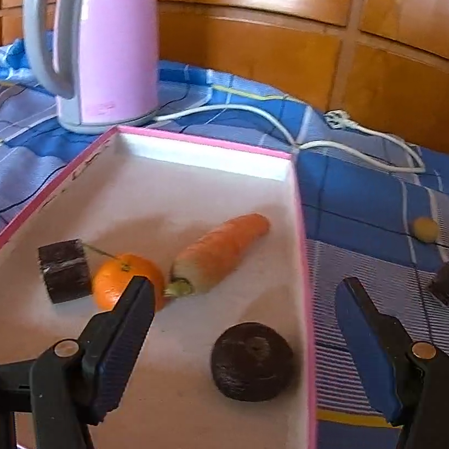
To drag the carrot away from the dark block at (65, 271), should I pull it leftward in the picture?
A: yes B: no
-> B
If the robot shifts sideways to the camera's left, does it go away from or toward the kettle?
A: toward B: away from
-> A
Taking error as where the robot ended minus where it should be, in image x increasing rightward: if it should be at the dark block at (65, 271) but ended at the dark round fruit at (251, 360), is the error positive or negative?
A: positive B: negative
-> A
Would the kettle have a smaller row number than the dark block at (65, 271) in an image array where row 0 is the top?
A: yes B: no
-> A
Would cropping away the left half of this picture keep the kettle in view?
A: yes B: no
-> B
